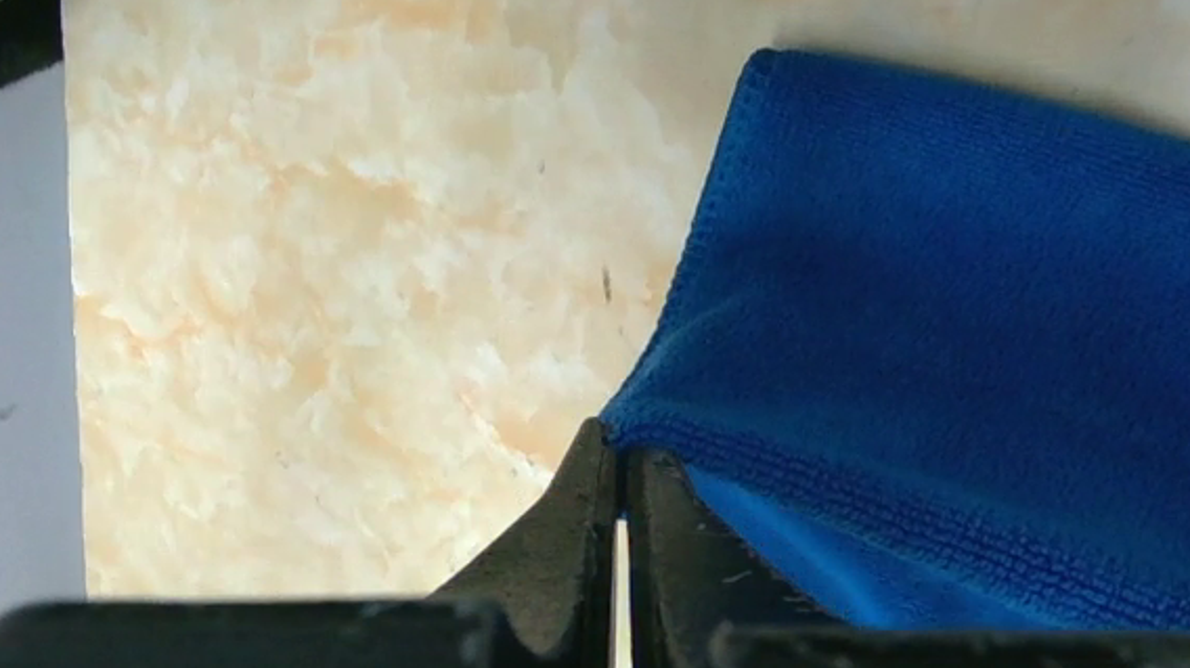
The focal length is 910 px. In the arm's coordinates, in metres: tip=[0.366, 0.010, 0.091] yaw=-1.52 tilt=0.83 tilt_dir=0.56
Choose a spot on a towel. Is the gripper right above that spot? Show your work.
Towel: at (1063, 380)
Going straight down, the gripper lands at: (769, 368)
Gap right in the picture ≈ 0.063 m
Gap up in the picture ≈ 0.009 m
Picture right, in the arm's axes = (cos(yaw), sin(yaw)) = (cos(-1.52), sin(-1.52)) = (0.051, -0.999)
Picture up, in the arm's axes = (-sin(yaw), cos(yaw)) = (0.999, 0.051)
Move = gap right × picture right + gap up × picture up = 0.063 × (0.051, -0.999) + 0.009 × (0.999, 0.051) = (0.012, -0.062) m
Target = tip + move = (0.366, 0.010) + (0.012, -0.062) = (0.378, -0.052) m
Length of the move = √(0.012² + (-0.062)²) = 0.063 m
Lined up (within 0.02 m)? 0.063 ≥ 0.02, so no
